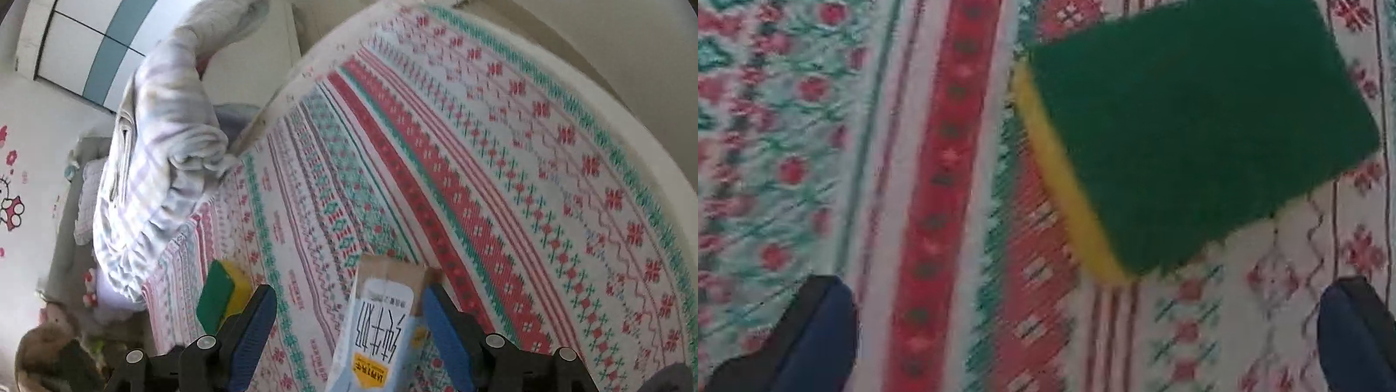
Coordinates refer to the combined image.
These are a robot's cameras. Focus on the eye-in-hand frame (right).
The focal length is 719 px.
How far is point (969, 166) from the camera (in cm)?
17.8
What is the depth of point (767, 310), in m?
0.150
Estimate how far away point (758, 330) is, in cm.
14.8
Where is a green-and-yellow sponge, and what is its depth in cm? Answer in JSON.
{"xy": [1197, 128], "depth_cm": 16.6}
